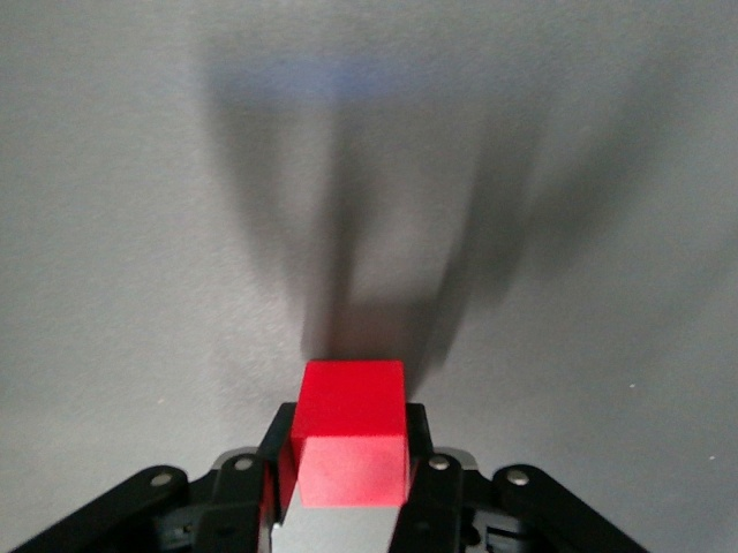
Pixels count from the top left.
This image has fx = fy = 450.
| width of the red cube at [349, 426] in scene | 3 cm |
